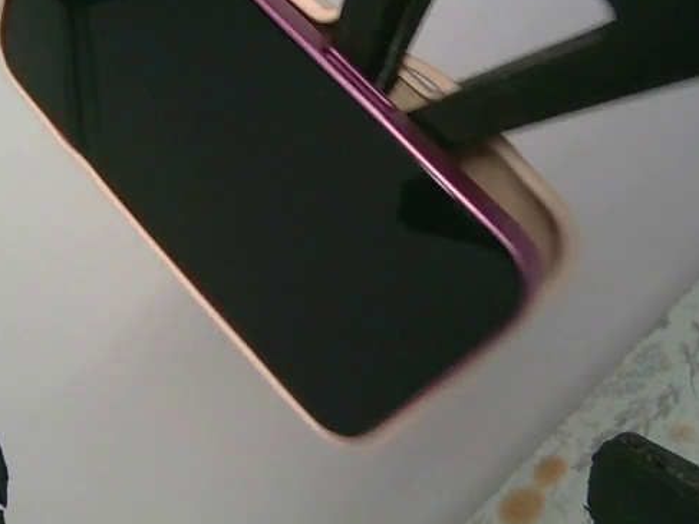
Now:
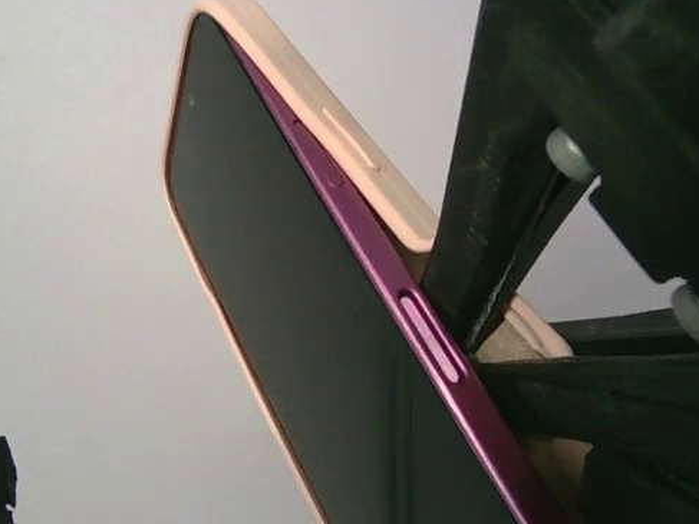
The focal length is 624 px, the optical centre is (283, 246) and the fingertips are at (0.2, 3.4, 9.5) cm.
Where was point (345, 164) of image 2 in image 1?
out of view
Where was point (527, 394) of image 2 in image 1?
[430, 116]
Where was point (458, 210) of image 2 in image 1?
out of view
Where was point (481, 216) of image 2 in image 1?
out of view
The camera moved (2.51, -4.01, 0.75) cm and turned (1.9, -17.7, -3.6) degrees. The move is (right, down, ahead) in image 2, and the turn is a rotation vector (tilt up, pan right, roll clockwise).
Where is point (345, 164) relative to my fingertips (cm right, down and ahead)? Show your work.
Same point in image 1: out of view, so can't triangulate
Depth ≈ 11.5 cm
Right of the camera = (x - centre x) * depth / focal length = (345 - 283) * 11.5 / 624 = 1.1 cm
Down from the camera = (y - centre y) * depth / focal length = (164 - 246) * 11.5 / 624 = -1.5 cm
Offset = (right, down, depth) - fingertips = (1.1, -1.5, 11.5) - (0.2, 3.4, 9.5) = (0.9, -4.9, 2.0) cm
If I closed now, would that point be between the fingertips? no
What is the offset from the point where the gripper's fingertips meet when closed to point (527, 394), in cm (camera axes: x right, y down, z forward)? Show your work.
Same point in image 1: (430, 116)
Lens distortion: small
With the camera's turn undone = (430, 116) rotated by (-1.9, 17.7, 3.6) degrees = (664, 139)
Parallax in y = 139 - 394 = -255 px
Pixels from centre = 139 - 246 = -107 px
Depth = (focal length * move down - pixels from centre * move ahead) / parallax = (624 * (-4.01) - (-107) * 0.75) / (-255) = (-2502.24 - (-80.25)) / (-255) = -2421.99 / (-255) = 9.5 cm
Right of the camera = (x - centre x) * depth / focal length = (527 - 283) * 9.5 / 624 = 3.7 cm
Down from the camera = (y - centre y) * depth / focal length = (394 - 246) * 9.5 / 624 = 2.3 cm
Offset = (right, down, depth) - fingertips = (3.7, 2.3, 9.5) - (0.2, 3.4, 9.5) = (3.5, -1.1, 0.0) cm
If I closed now, would that point be between the fingertips? maybe
